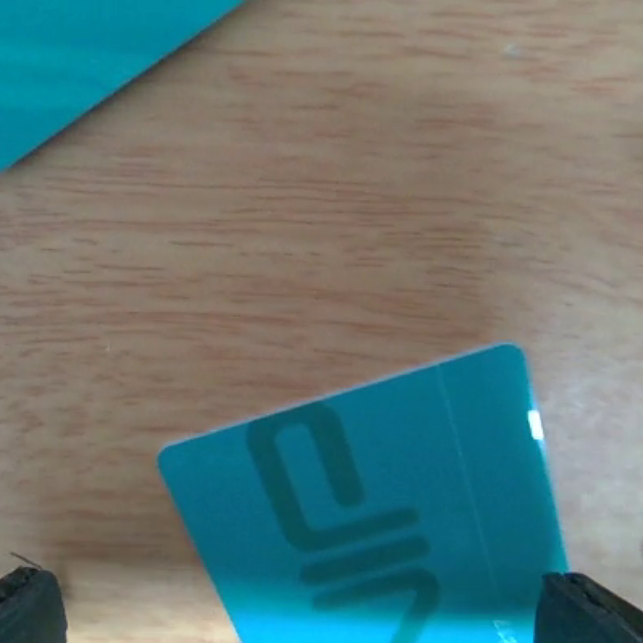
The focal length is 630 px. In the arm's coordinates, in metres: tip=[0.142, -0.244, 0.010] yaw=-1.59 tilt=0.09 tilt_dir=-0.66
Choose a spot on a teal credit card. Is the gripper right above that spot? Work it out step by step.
Teal credit card: at (374, 529)
Going straight down, the gripper lands at: (298, 585)
Error right in the picture ≈ 0.012 m
Error up in the picture ≈ 0.011 m
Picture right, in the arm's axes = (cos(yaw), sin(yaw)) = (cos(-1.59), sin(-1.59)) = (-0.019, -1.000)
Picture up, in the arm's axes = (-sin(yaw), cos(yaw)) = (1.000, -0.019)
Move = error right × picture right + error up × picture up = 0.012 × (-0.019, -1.000) + 0.011 × (1.000, -0.019) = (0.011, -0.012) m
New position = tip + move = (0.142, -0.244) + (0.011, -0.012) = (0.153, -0.256) m
Length of the move = √(0.011² + (-0.012)²) = 0.016 m
Lined up (within 0.02 m)? 0.016 < 0.02, so yes
